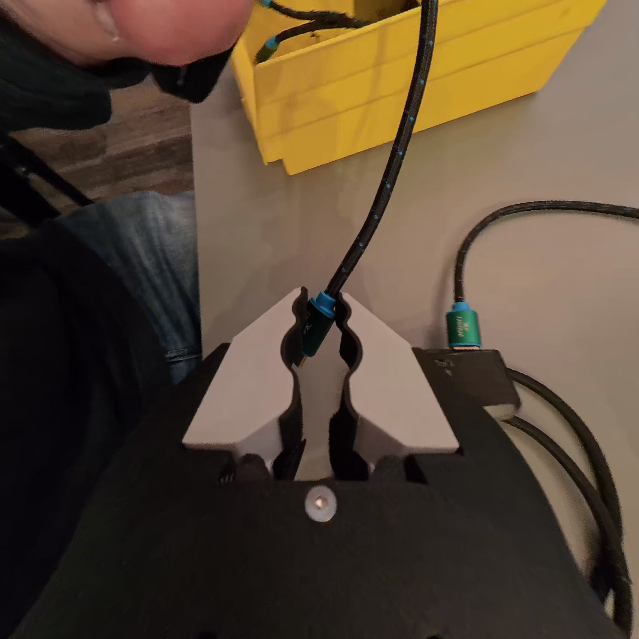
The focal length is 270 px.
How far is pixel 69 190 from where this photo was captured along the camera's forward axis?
0.612 meters

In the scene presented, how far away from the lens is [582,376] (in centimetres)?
19.1

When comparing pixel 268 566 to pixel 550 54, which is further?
pixel 550 54

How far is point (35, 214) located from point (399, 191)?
0.475m

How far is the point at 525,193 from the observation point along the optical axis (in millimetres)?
239

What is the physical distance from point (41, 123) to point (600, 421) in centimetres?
40.0

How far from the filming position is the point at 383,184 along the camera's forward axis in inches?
4.93

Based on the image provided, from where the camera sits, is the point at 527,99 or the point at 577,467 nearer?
the point at 577,467

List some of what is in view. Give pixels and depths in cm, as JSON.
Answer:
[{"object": "yellow bin", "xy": [397, 86], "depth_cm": 21.8}, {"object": "worktop", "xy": [518, 276], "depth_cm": 21.8}]

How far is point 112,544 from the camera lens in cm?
4.7

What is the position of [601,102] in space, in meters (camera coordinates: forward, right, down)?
(0.258, 0.271, -0.209)

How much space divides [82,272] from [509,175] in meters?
0.402

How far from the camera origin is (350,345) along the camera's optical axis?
0.332 ft

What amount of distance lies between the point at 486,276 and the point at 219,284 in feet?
0.762

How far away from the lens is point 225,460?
61 millimetres

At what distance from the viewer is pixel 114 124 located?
1.415 metres

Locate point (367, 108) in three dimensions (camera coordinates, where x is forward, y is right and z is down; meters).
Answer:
(0.229, 0.041, -0.180)

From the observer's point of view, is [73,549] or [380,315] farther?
[380,315]
